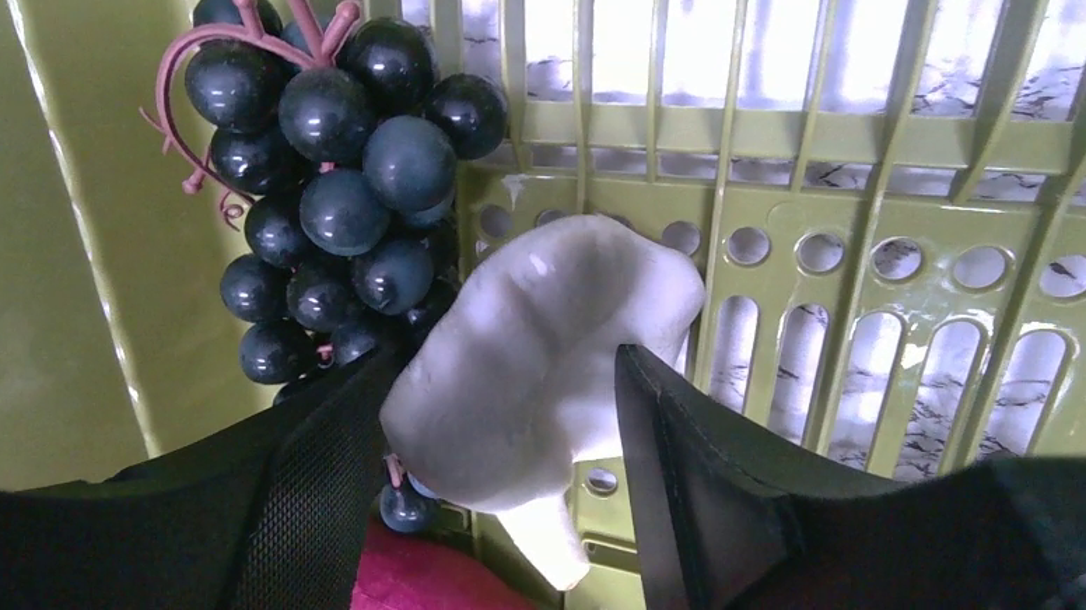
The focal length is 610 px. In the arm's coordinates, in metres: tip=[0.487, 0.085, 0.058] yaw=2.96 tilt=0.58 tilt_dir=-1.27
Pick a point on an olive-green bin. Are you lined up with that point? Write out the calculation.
Olive-green bin: pixel (90, 378)
Spot straight below the gripper: (504, 357)
Gap right in the image ≈ -0.101 m
Gap up in the image ≈ -0.006 m
Image right, in the arm's axes = (cos(yaw), sin(yaw)) = (cos(2.96), sin(2.96)) = (-0.984, 0.181)
Image up, in the arm's axes = (-sin(yaw), cos(yaw)) = (-0.181, -0.984)
Move = gap right × image right + gap up × image up = -0.101 × (-0.984, 0.181) + (-0.006) × (-0.181, -0.984) = (0.100, -0.012) m
New position = tip + move = (0.487, 0.085) + (0.100, -0.012) = (0.587, 0.073) m
Distance to move = √(0.100² + (-0.012)²) = 0.101 m
Lined up (within 0.02 m)? 0.101 ≥ 0.02, so no
